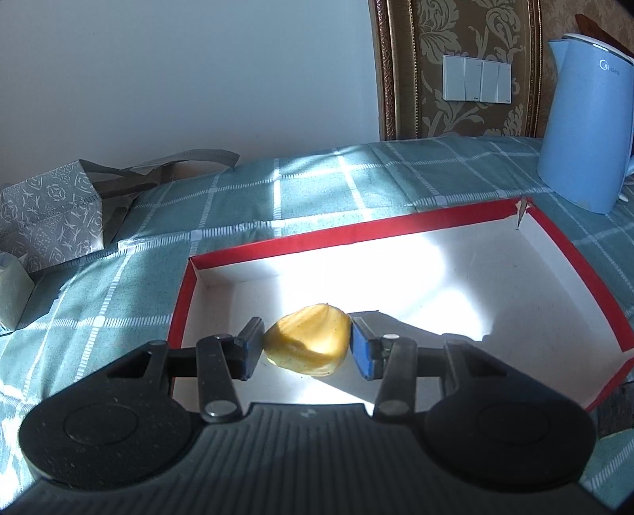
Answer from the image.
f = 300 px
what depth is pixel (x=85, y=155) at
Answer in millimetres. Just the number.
505

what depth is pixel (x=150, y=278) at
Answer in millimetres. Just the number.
265

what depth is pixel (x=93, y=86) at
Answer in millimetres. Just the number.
417

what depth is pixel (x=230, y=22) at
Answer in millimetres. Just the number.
397

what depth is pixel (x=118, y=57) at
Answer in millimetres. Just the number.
394

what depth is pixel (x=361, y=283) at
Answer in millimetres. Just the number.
222

